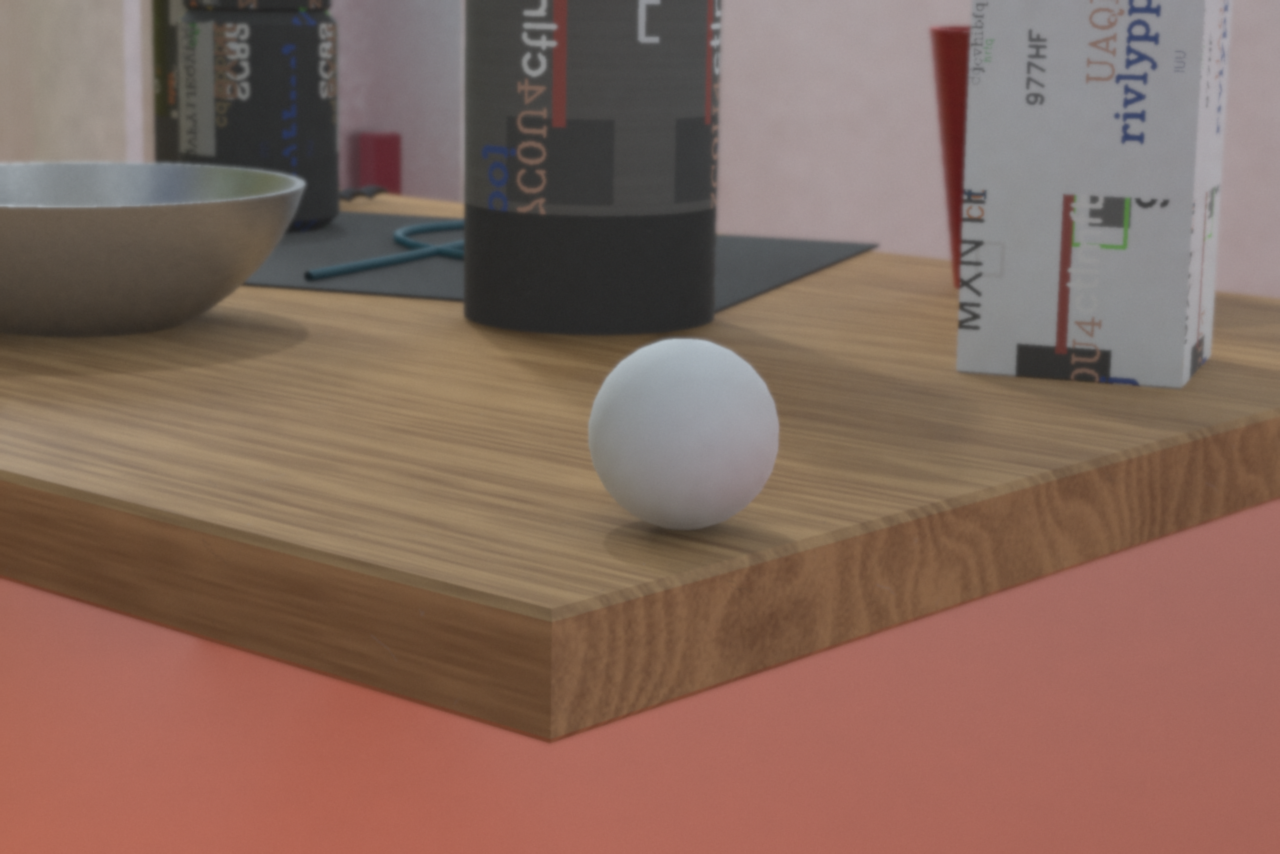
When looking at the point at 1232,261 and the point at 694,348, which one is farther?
the point at 1232,261

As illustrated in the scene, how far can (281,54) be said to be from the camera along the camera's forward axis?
1.081 meters

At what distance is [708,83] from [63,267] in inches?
8.74

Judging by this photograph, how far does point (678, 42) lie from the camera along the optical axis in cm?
83.2

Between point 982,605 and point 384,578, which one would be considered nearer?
point 384,578

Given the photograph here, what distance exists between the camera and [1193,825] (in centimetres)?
232.2

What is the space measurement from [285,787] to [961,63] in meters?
1.583

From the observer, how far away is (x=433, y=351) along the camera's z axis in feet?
2.665

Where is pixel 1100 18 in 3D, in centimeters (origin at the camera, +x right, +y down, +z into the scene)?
(13.8, -12.2, 75.5)

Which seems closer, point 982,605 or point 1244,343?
point 1244,343

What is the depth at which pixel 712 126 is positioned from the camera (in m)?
0.855

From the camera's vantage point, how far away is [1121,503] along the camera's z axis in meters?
0.674

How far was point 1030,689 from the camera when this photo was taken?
2733 millimetres

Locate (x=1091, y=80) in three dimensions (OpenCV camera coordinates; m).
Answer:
(0.136, -0.104, 0.759)

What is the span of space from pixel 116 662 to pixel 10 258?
2.045 meters

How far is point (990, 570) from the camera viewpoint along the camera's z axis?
0.628 metres

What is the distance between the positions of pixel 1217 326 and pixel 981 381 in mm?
157
